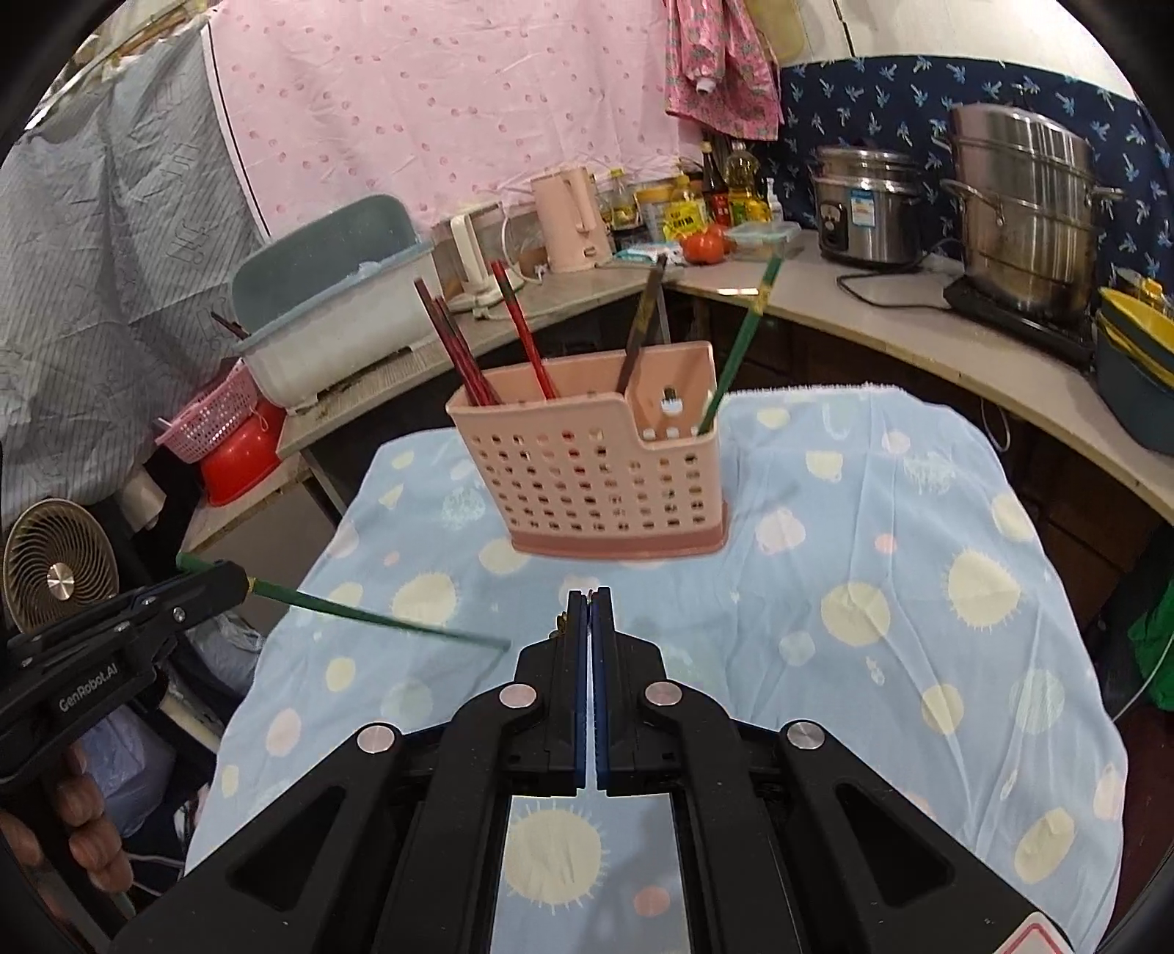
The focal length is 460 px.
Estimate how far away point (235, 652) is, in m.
0.73
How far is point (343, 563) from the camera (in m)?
0.44
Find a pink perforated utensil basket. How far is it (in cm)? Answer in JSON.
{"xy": [593, 472], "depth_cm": 31.3}
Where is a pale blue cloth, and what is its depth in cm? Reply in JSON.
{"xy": [882, 594], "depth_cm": 26.7}
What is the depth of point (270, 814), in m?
0.04
